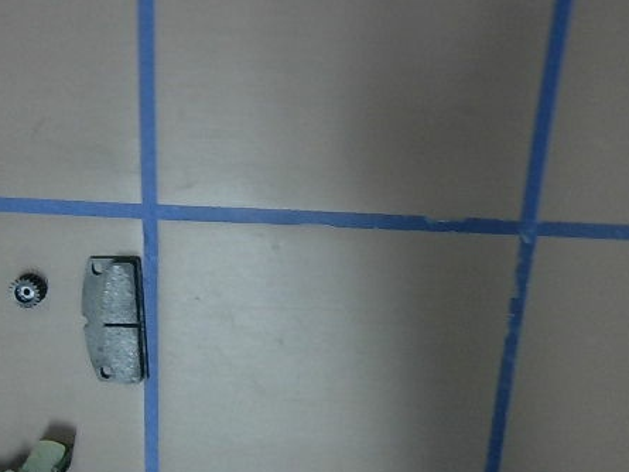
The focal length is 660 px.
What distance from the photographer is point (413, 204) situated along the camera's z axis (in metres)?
0.415

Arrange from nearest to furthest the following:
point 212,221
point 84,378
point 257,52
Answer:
point 257,52
point 212,221
point 84,378

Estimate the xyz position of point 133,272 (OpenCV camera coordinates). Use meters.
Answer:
(-0.116, 0.023, 0.416)

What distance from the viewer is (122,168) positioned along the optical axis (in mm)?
410

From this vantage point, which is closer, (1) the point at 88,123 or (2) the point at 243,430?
(1) the point at 88,123

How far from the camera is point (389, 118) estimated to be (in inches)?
15.83

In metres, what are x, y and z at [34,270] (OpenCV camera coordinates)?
(-0.186, 0.023, 0.427)

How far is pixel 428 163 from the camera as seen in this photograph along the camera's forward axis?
0.409 meters

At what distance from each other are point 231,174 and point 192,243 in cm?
5.2

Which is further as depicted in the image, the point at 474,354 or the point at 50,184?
the point at 474,354

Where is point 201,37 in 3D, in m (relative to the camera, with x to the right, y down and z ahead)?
(-0.067, -0.118, 0.391)

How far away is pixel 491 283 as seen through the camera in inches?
16.83

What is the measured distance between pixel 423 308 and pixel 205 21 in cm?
22.5

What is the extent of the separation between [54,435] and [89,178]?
0.625 ft

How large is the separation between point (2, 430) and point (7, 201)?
0.169 metres

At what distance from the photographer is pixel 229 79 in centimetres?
39.7

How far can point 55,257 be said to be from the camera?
42.5 centimetres

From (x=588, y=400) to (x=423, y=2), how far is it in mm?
281

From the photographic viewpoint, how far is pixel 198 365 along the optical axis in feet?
1.454

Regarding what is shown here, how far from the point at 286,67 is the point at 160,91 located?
78 millimetres

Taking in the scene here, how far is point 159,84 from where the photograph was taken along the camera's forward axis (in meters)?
0.398

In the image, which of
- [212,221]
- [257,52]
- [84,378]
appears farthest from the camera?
[84,378]
